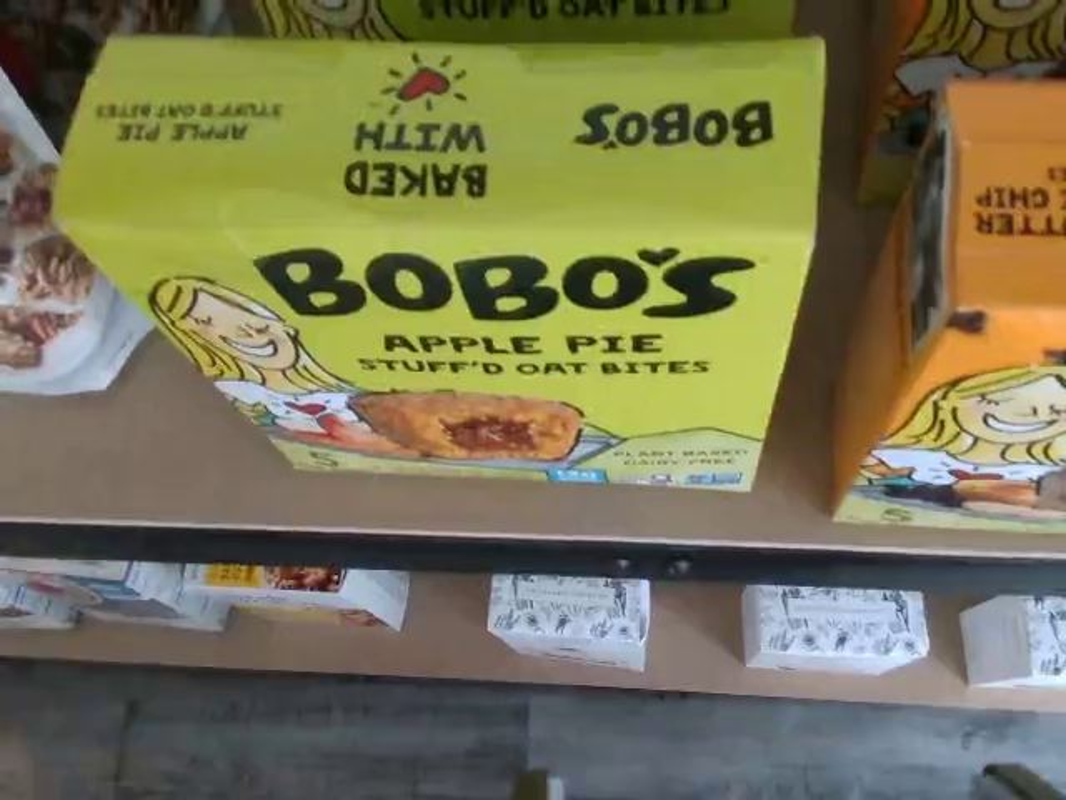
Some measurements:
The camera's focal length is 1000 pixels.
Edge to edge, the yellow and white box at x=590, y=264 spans 15.2 centimetres.
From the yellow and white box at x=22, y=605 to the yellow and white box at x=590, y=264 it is 89.8 centimetres.
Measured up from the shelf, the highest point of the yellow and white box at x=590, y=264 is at 15.4 centimetres.
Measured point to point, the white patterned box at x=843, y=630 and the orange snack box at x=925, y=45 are 55.6 centimetres apart.
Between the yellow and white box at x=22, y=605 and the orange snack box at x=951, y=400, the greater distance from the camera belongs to the yellow and white box.
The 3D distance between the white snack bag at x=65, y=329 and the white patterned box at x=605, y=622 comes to 52.3 centimetres.
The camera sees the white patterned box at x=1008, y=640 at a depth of 78.9 centimetres.
